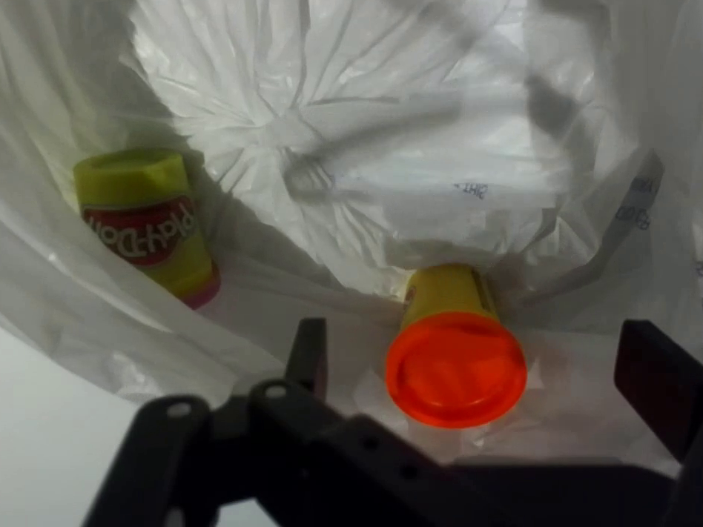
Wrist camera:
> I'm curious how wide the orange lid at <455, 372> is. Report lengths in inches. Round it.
roughly 2 inches
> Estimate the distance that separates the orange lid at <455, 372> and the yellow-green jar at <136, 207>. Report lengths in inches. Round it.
roughly 5 inches
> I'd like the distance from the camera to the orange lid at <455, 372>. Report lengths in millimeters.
roughly 199 millimeters
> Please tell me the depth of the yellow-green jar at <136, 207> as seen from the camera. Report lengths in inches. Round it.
roughly 7 inches
